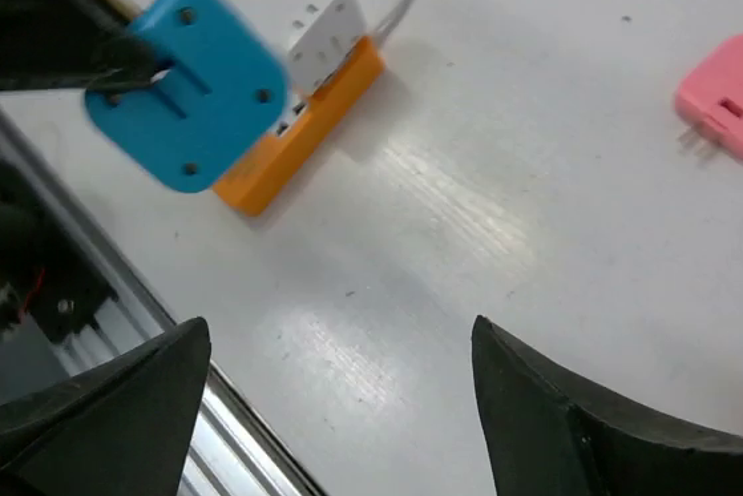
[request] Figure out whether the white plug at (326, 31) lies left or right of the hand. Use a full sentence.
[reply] With the gripper as reference, the white plug at (326, 31) sits to the left.
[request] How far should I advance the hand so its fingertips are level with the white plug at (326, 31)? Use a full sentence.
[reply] Projected onto the approach axis, the distance from the fingertips to the white plug at (326, 31) comes to 24.3 centimeters.
